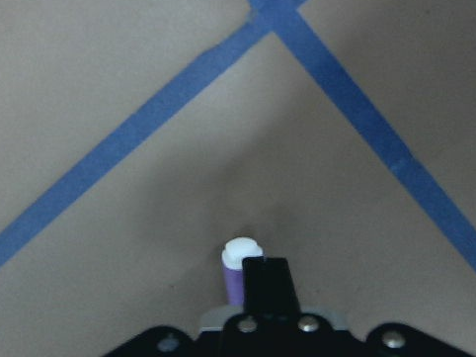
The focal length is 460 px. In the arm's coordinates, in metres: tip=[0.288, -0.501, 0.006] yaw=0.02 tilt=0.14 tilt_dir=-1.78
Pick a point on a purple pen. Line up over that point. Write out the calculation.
Purple pen: pixel (242, 247)
Going straight down, the gripper lands at: (262, 259)
Offset right in the picture ≈ -0.007 m
Offset up in the picture ≈ 0.007 m
Picture right, in the arm's axes = (cos(yaw), sin(yaw)) = (cos(0.02), sin(0.02)) = (1.000, 0.020)
Picture up, in the arm's axes = (-sin(yaw), cos(yaw)) = (-0.020, 1.000)
Move = offset right · picture right + offset up · picture up = -0.007 · (1.000, 0.020) + 0.007 · (-0.020, 1.000) = (-0.007, 0.007) m
New position = tip + move = (0.288, -0.501) + (-0.007, 0.007) = (0.281, -0.494) m
Distance to move = √((-0.007)² + 0.007²) = 0.010 m
Lined up to begin with (within 0.02 m)? 0.010 < 0.02, so yes
